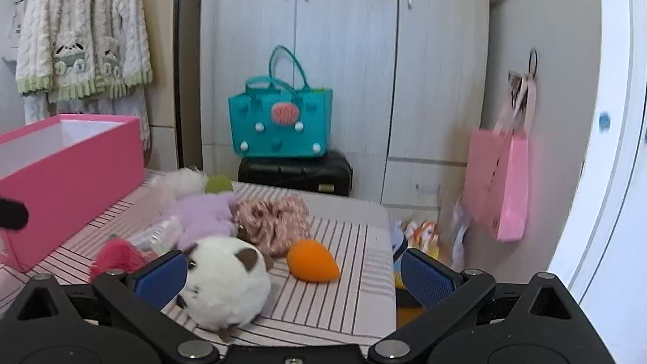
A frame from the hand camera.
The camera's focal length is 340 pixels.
If claim one is that the orange teardrop sponge is narrower than the teal bag at pixel <278, 120> and claim two is that the orange teardrop sponge is wider than the teal bag at pixel <278, 120>, which is accurate, claim one or claim two?
claim one
Which item needs a wide doorway for the arm to carry it through, the teal bag at pixel <278, 120> or the orange teardrop sponge?
the teal bag
